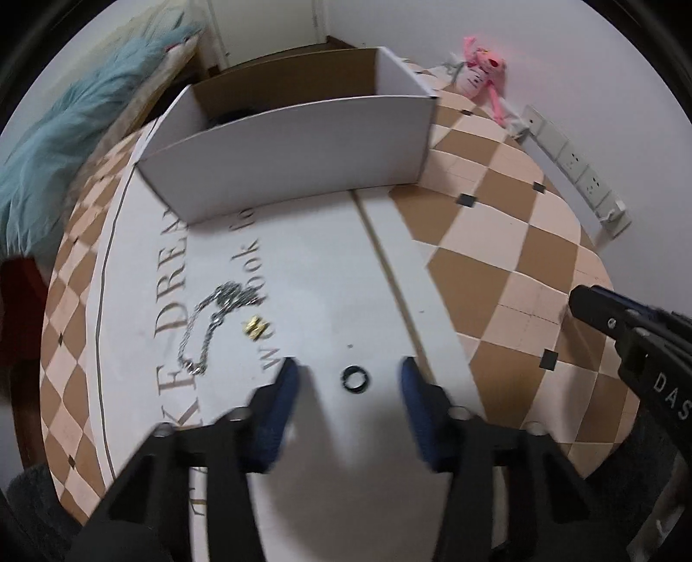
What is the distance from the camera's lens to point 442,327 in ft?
0.444

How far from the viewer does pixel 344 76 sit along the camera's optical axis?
181mm

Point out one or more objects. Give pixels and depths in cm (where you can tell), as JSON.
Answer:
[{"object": "silver chain", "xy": [207, 328]}, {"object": "white lettered mat", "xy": [328, 276], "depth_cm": 15.0}, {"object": "small black ring", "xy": [355, 377]}, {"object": "white cardboard box", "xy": [302, 143], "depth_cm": 13.0}]

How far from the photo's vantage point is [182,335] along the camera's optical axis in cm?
13.9

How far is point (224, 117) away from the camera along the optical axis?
191mm

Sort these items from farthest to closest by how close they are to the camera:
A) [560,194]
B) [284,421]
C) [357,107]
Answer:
[560,194] > [357,107] > [284,421]

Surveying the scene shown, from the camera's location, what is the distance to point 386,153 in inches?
5.80

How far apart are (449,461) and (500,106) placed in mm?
916

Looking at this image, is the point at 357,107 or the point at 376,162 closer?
the point at 357,107

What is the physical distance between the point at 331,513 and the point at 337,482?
2.0cm

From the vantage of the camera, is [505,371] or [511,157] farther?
[511,157]

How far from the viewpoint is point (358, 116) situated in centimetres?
11.9

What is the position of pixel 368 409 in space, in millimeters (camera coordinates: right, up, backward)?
(10, -56, -121)

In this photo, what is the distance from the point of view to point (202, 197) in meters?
0.150

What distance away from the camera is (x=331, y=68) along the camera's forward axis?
0.171m

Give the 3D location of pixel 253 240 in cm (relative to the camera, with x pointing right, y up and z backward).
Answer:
(-6.1, 3.5, -16.2)

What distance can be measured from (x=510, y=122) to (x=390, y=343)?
33.43 inches

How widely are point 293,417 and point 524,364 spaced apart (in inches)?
5.10
